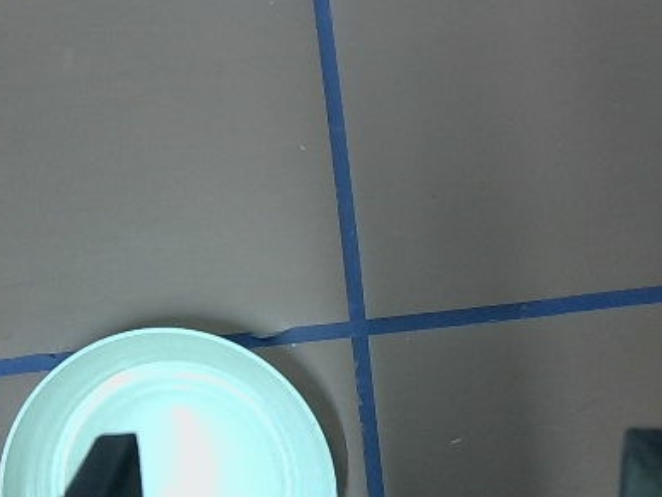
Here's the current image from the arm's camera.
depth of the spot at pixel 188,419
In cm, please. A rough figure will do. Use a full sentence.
The spot at pixel 188,419 lies at roughly 48 cm from the camera.
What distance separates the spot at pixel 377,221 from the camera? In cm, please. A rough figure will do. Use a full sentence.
In this image, the depth of the spot at pixel 377,221 is roughly 48 cm.
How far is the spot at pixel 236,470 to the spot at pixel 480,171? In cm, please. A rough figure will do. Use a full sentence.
The spot at pixel 480,171 lies at a distance from the spot at pixel 236,470 of about 23 cm.
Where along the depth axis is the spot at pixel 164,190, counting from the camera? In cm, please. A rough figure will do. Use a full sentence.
From the viewpoint of this photo, the spot at pixel 164,190 is 49 cm away.
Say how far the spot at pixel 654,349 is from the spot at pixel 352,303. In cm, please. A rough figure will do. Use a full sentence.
The spot at pixel 654,349 and the spot at pixel 352,303 are 18 cm apart.
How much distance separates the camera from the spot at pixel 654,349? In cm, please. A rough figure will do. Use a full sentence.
The z-distance from the camera to the spot at pixel 654,349 is 48 cm.
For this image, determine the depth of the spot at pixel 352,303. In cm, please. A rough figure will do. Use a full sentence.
The distance from the camera to the spot at pixel 352,303 is 48 cm.
